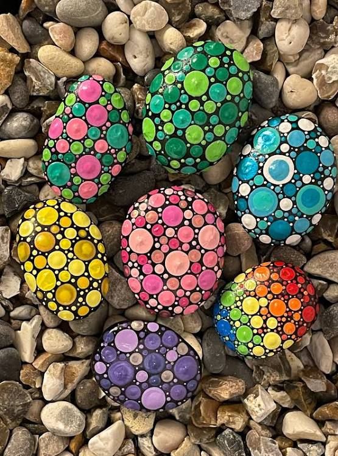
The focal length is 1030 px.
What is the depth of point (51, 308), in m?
0.47
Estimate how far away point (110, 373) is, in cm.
47.1
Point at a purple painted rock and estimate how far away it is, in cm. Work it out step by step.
Pixel: (145, 366)
Opposite edges: (95, 351), (198, 382)
Apparent span = √((198 − 95)² + (382 − 351)²) = 108 px
Actual span ≈ 4.9 cm
Depth = focal length × actual span ÷ apparent span = 1030 × 4.9 ÷ 108 = 46.7 cm
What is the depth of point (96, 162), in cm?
46.5
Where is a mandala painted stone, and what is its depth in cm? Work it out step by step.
Pixel: (197, 106)
Opposite edges: (167, 169), (226, 46)
Apparent span = √((226 − 167)² + (169 − 46)²) = 136 px
Actual span ≈ 6.1 cm
Depth = focal length × actual span ÷ apparent span = 1030 × 6.1 ÷ 136 = 46.2 cm
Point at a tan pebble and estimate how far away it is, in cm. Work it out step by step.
Pixel: (60, 61)
Opposite edges: (38, 50), (81, 73)
Apparent span = √((81 − 38)² + (73 − 50)²) = 49 px
Actual span ≈ 2.2 cm
Depth = focal length × actual span ÷ apparent span = 1030 × 2.2 ÷ 49 = 46.2 cm
